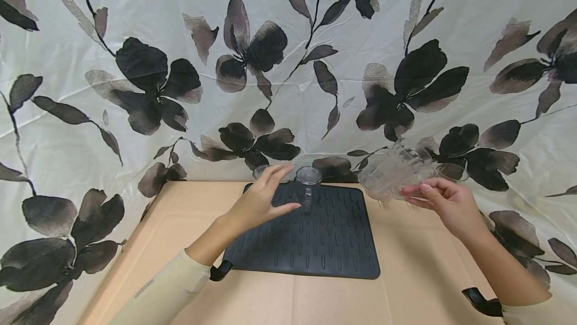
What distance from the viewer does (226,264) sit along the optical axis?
1.375 feet

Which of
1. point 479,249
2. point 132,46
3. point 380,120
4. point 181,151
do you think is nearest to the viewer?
point 479,249

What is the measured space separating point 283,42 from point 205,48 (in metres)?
0.18

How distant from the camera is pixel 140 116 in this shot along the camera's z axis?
511 mm

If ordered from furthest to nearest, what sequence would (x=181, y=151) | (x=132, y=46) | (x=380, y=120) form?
(x=181, y=151) → (x=380, y=120) → (x=132, y=46)

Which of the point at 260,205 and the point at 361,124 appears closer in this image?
the point at 260,205

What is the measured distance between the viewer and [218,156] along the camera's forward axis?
650 millimetres

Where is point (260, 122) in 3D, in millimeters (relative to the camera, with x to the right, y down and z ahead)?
(-77, -117, 552)

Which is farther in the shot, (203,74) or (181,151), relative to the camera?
(181,151)

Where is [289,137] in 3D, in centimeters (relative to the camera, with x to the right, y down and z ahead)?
(-0.1, -8.0, 59.4)

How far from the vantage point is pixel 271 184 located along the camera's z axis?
38.4cm

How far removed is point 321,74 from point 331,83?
0.04 m

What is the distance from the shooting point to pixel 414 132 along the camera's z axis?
574mm

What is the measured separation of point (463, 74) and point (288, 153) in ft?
1.52

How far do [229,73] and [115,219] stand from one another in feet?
1.52

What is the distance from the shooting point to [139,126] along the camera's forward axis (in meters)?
0.52

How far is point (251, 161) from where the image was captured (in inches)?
26.99

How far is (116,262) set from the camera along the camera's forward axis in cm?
55.7

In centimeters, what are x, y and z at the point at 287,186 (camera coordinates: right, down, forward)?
(-0.6, 9.0, 72.0)

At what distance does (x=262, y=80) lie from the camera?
0.45 meters

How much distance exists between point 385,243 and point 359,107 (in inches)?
16.20

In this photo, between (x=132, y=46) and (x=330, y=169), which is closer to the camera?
(x=132, y=46)

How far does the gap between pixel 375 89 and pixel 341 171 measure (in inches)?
12.49
